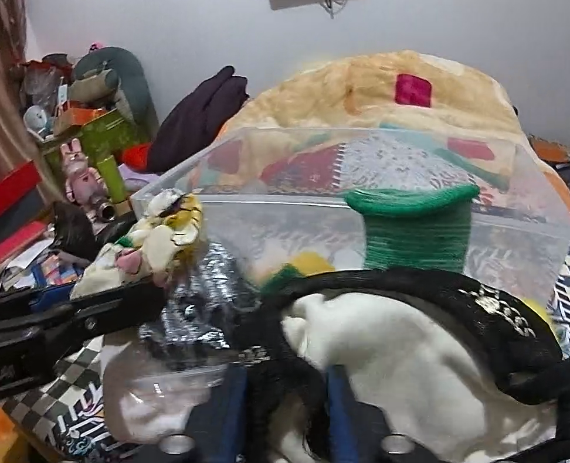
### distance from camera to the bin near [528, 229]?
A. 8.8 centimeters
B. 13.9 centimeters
B.

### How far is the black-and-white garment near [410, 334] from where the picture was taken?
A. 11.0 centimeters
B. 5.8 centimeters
A.

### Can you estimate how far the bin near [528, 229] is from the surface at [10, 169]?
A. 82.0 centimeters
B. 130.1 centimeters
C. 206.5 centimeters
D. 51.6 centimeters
C.

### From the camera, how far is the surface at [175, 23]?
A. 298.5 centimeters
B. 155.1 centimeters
B.

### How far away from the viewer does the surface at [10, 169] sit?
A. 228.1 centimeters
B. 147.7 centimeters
B.

